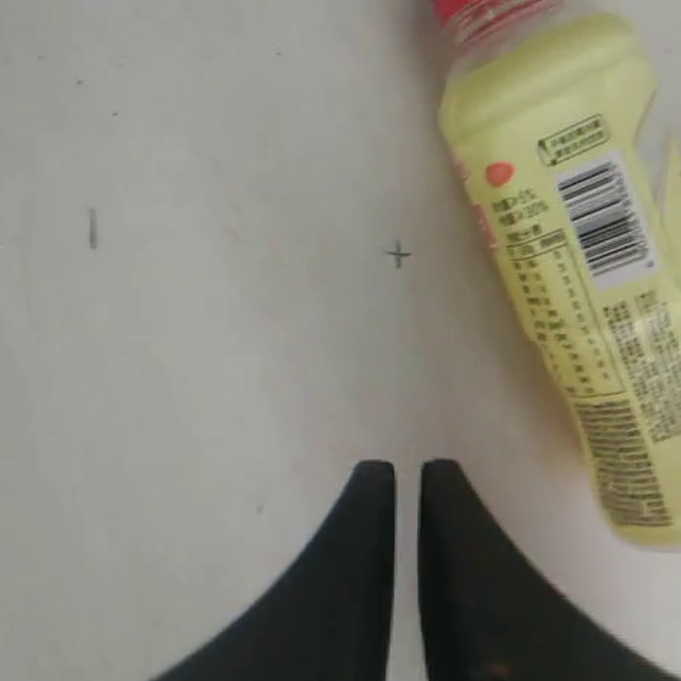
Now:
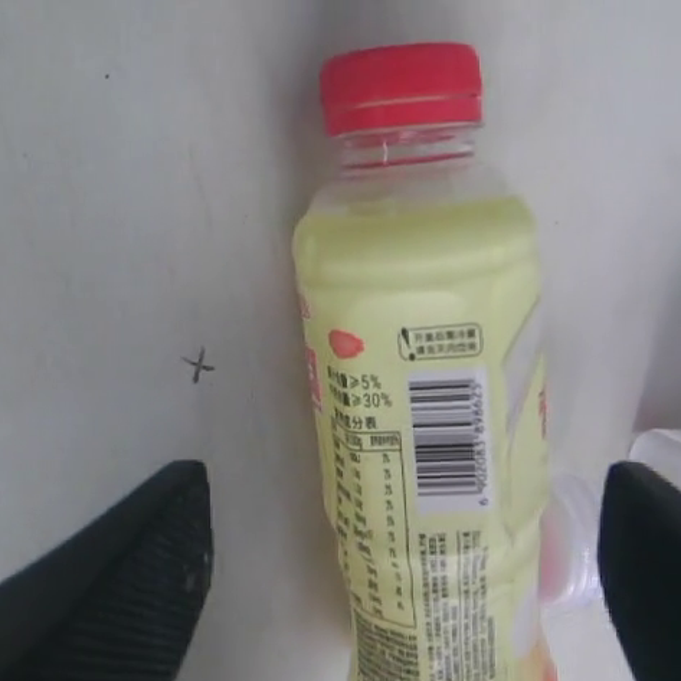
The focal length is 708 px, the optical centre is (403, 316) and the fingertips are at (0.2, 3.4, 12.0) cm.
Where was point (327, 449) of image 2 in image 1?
[511, 278]
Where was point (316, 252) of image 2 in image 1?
[456, 111]
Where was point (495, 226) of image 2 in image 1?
[593, 31]
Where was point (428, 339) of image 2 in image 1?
[562, 142]
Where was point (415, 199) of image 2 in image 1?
[522, 36]
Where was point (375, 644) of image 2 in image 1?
[597, 423]
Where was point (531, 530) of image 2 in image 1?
out of view
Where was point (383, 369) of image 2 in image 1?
[534, 181]
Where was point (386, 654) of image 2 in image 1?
[608, 427]
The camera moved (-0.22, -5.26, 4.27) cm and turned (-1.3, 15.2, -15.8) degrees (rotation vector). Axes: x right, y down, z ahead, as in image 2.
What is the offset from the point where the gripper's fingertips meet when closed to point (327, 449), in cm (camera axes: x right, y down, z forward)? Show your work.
In image 1: (511, 278)
Lens distortion: small
Corrected for the turn = (511, 278) rotated by (1.3, -15.2, 15.8) degrees = (333, 267)
Parallax in y = 267 - 449 = -182 px
Pixels from centre = 267 - 316 = -49 px
Depth = (focal length * move down - pixels from centre * move ahead) / parallax = (708 * (-5.26) - (-49) * 4.27) / (-182) = (-3724.08 - (-209.23)) / (-182) = -3514.85 / (-182) = 19.3 cm
Right of the camera = (x - centre x) * depth / focal length = (327 - 403) * 19.3 / 708 = -2.1 cm
Down from the camera = (y - centre y) * depth / focal length = (449 - 316) * 19.3 / 708 = 3.6 cm
From the fingertips = (right, down, depth) - fingertips = (-2.1, 3.6, 19.3) - (0.2, 3.4, 12.0) = (-2.3, 0.2, 7.3) cm
Between the fingers? no
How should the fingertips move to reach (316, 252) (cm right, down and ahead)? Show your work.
In image 1: (456, 111)
Lens distortion: small
Corrected for the turn = (456, 111) rotated by (1.3, -15.2, 15.8) degrees = (326, 89)
Parallax in y = 89 - 252 = -163 px
Pixels from centre = 89 - 316 = -227 px
Depth = (focal length * move down - pixels from centre * move ahead) / parallax = (708 * (-5.26) - (-227) * 4.27) / (-163) = (-3724.08 - (-969.29)) / (-163) = -2754.79 / (-163) = 16.9 cm
Right of the camera = (x - centre x) * depth / focal length = (316 - 403) * 16.9 / 708 = -2.1 cm
Down from the camera = (y - centre y) * depth / focal length = (252 - 316) * 16.9 / 708 = -1.5 cm
From the fingertips = (right, down, depth) - fingertips = (-2.1, -1.5, 16.9) - (0.2, 3.4, 12.0) = (-2.3, -4.9, 4.9) cm
Between the fingers? no
